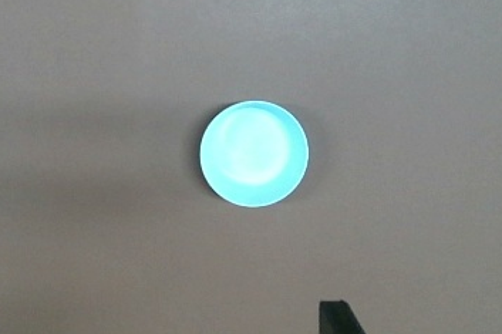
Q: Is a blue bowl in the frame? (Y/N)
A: Y
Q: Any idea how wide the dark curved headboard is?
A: I can't see the dark curved headboard here.
